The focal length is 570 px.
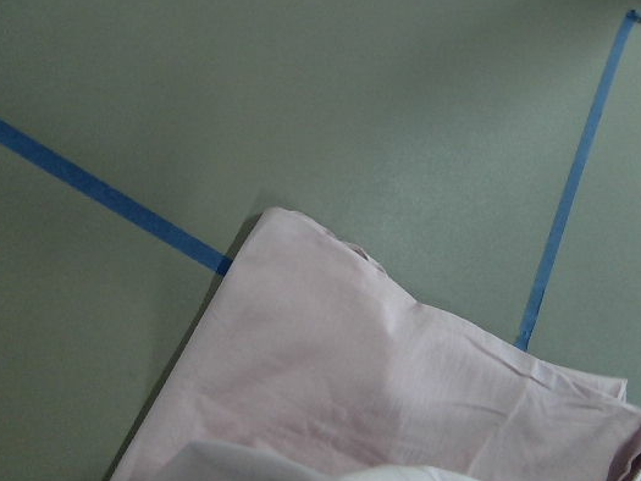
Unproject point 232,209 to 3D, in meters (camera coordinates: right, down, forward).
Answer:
(-0.047, -0.017, 0.300)

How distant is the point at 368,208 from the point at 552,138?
159 millimetres

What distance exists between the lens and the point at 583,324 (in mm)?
381

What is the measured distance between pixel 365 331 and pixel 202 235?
10.4cm

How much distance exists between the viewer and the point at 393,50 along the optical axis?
36.1 centimetres

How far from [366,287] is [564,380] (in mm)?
149

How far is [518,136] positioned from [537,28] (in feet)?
0.296

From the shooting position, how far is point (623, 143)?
0.428m

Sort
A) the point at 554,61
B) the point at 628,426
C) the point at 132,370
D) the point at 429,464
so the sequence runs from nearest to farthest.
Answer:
the point at 132,370, the point at 429,464, the point at 628,426, the point at 554,61

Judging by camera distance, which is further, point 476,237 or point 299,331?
point 476,237

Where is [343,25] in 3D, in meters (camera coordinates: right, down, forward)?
(0.014, -0.134, 0.350)

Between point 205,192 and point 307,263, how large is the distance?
6.6cm

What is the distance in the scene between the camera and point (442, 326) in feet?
1.109

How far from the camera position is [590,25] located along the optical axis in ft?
1.436

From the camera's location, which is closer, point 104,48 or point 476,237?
point 104,48

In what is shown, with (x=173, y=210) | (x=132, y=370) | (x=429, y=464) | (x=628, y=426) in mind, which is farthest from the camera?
(x=628, y=426)

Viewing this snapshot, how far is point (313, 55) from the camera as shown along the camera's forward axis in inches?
13.27

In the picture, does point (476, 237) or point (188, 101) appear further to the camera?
point (476, 237)

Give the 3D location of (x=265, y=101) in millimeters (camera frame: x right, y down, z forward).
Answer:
(-31, -79, 319)

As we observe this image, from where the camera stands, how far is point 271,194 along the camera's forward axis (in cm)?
31.1

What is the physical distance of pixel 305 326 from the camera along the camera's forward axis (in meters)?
0.304

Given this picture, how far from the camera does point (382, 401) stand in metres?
0.315

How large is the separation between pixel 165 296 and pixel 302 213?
8.7 centimetres
